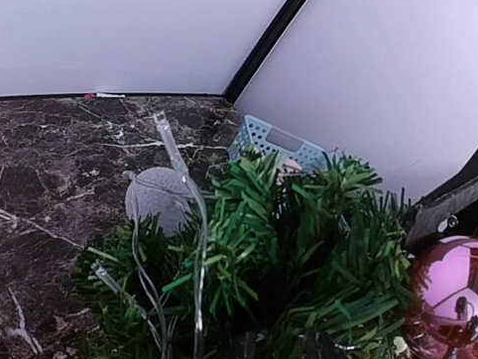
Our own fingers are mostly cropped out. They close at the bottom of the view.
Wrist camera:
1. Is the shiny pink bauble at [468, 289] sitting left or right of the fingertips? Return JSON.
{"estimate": "right"}
